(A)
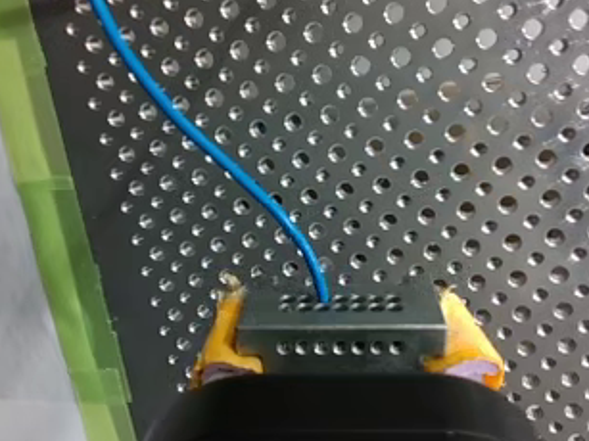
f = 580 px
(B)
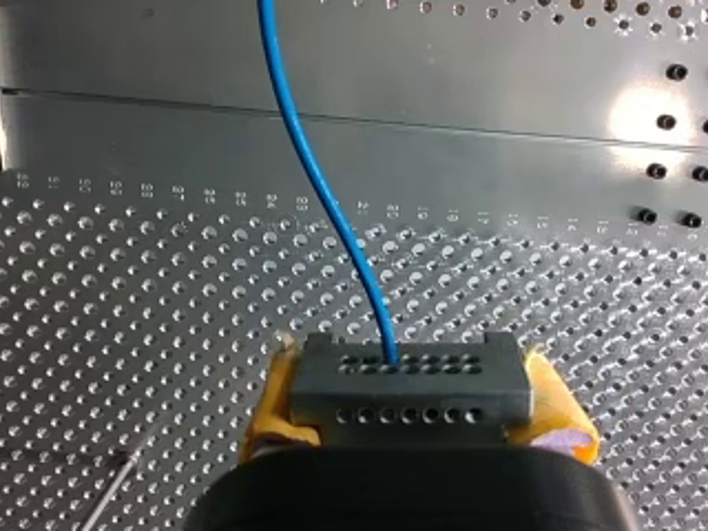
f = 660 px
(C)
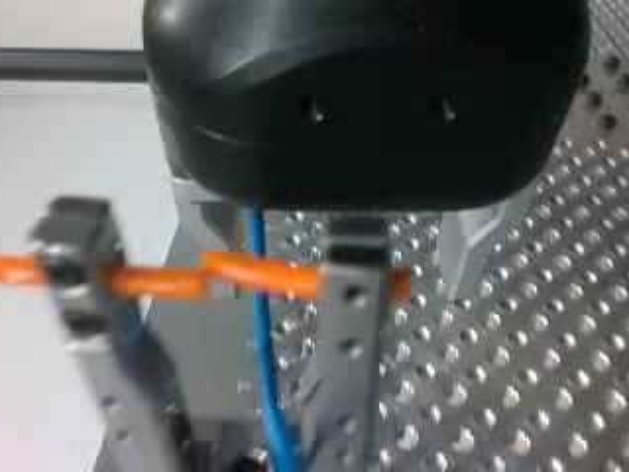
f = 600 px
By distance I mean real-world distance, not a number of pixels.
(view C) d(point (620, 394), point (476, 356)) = 5.5 cm.
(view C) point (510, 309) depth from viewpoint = 26.9 cm.
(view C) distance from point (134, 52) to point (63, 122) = 141.8 cm.
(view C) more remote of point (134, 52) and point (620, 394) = Point (134, 52).
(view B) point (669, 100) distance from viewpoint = 40.8 cm.
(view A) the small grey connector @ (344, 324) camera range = 11.0 cm.
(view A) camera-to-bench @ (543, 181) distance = 27.5 cm.
